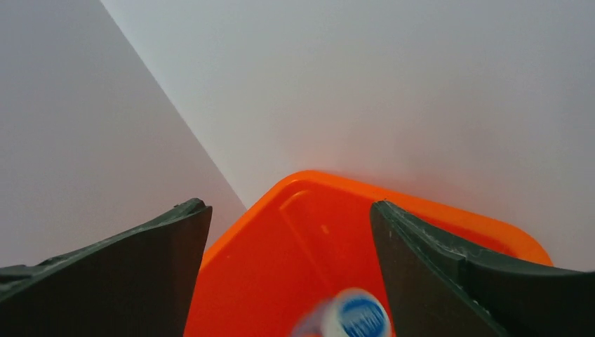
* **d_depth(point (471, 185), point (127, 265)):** 8 in
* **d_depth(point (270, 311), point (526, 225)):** 6 in
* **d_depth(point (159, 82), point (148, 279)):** 14 in
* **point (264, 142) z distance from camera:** 16 in
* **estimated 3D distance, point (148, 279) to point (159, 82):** 17 in
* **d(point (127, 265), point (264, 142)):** 13 in
